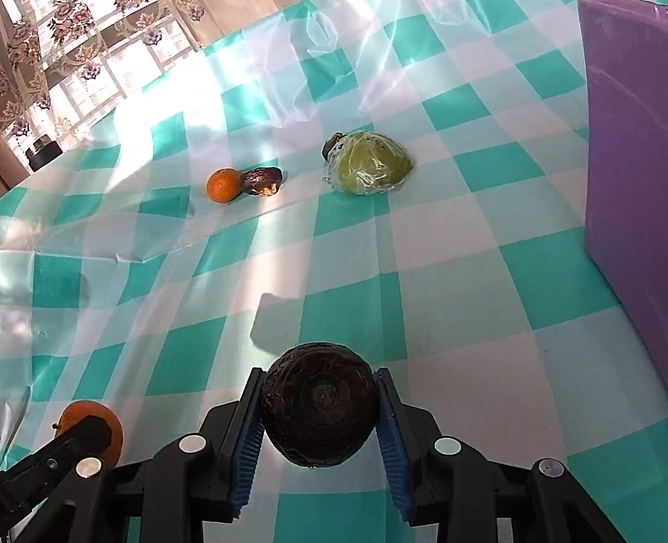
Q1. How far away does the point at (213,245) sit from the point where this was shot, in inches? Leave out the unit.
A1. 11.9

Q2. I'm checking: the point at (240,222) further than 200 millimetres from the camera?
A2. Yes.

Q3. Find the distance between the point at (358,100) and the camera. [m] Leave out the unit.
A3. 0.360

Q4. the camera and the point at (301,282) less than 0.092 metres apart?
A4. No.

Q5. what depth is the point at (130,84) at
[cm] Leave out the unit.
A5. 104.6

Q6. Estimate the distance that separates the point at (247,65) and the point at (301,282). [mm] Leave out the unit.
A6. 305

